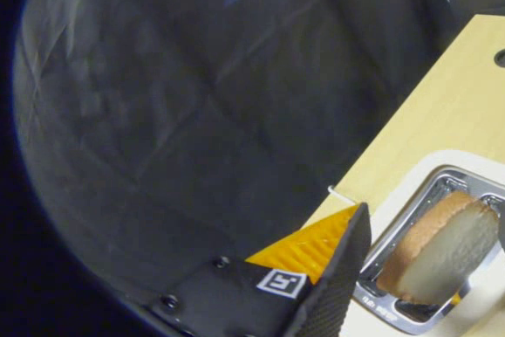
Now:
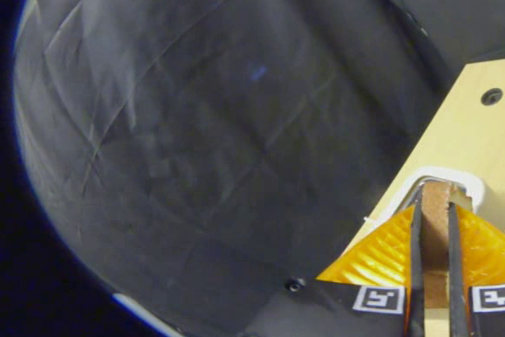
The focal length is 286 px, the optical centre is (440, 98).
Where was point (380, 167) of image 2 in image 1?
[350, 121]
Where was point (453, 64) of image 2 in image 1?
[458, 8]
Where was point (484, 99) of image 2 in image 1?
[498, 59]
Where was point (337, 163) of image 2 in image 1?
[299, 112]
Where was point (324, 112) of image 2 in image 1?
[295, 46]
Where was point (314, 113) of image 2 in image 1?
[282, 46]
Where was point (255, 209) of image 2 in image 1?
[197, 162]
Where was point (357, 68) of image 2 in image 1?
out of view
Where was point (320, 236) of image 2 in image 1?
[269, 198]
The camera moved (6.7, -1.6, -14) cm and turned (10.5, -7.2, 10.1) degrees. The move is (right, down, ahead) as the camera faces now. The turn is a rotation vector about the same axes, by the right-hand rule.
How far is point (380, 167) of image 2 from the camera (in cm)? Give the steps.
Same point in image 1: (350, 121)
Lens distortion: too large to triangulate
Depth by eye ≈ 81.0 cm
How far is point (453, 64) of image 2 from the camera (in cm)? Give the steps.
Same point in image 1: (458, 8)
Lens distortion: too large to triangulate
Depth by eye ≈ 93.4 cm
